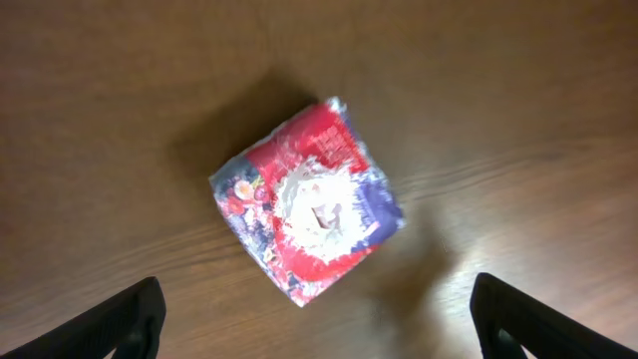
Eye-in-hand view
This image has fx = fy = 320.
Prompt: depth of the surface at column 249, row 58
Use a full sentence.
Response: From where the picture was taken, the surface at column 249, row 58 is about 10.9 inches away.

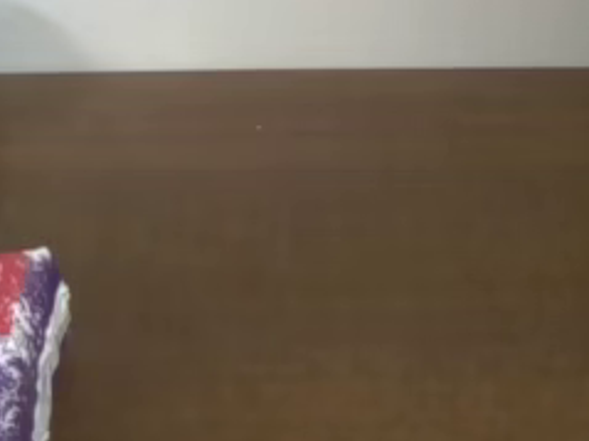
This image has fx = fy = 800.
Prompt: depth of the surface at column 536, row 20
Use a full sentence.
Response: From where the picture was taken, the surface at column 536, row 20 is about 24.1 inches away.

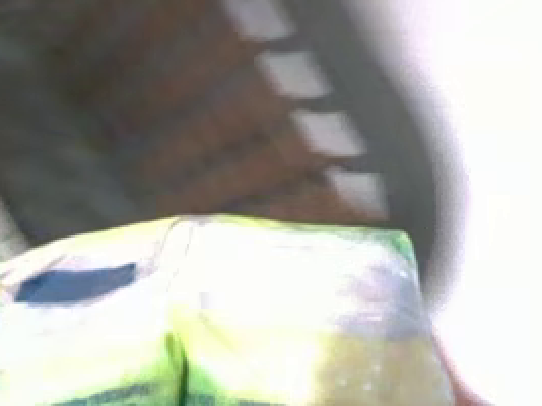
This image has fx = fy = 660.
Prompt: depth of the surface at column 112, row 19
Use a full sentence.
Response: From where the picture was taken, the surface at column 112, row 19 is about 15.9 inches away.

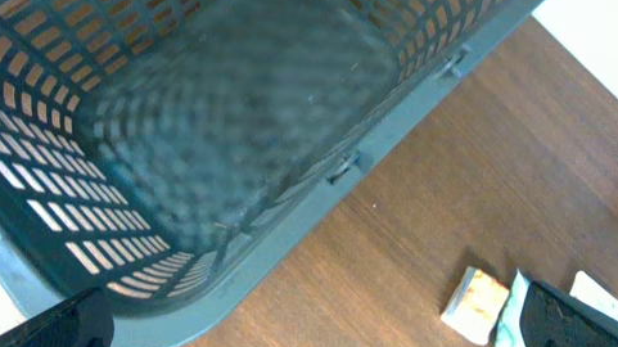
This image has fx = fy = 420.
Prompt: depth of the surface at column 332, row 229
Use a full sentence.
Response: From where the picture was taken, the surface at column 332, row 229 is about 20.2 inches away.

